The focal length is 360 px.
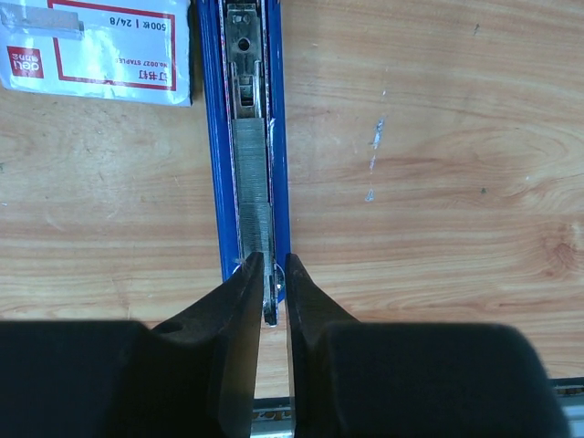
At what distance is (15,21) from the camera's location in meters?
0.122

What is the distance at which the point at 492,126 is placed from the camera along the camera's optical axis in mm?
178

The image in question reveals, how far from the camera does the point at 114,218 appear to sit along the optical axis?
0.170 m

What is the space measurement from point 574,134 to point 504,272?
0.087m

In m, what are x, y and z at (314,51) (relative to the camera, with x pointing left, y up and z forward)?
(-0.011, 0.071, 0.152)

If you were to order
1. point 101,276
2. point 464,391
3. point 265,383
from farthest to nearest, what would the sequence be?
point 265,383 > point 101,276 > point 464,391

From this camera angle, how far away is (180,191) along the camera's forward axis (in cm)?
16.9

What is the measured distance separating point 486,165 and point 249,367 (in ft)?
0.525

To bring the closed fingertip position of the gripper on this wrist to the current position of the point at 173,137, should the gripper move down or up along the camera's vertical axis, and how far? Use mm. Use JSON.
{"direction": "up", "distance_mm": 55}

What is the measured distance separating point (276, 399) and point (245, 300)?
0.607 feet

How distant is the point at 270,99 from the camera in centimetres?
12.8

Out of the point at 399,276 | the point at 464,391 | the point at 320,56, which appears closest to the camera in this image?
the point at 464,391

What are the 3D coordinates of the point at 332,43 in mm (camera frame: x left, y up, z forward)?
(-19, 74, 152)

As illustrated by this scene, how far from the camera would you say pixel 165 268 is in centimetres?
18.6

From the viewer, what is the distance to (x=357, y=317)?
218mm

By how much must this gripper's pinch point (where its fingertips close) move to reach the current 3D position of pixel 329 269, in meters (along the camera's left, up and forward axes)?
(-0.029, -0.010, 0.051)

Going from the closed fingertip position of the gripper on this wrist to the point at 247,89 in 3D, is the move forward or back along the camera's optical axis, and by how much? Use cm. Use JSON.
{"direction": "back", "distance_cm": 2.5}

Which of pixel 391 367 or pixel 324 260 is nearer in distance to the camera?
pixel 391 367

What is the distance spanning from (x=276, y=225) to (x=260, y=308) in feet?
0.113

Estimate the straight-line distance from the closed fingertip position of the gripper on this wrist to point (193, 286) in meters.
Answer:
0.065

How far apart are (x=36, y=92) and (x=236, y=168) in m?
0.081

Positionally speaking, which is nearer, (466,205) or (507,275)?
(466,205)

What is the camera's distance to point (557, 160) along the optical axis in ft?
0.629

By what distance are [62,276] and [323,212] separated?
137 mm

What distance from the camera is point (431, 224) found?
19.7 centimetres

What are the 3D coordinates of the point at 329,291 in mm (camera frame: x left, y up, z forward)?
(-24, -44, 207)

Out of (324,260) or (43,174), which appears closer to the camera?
(43,174)
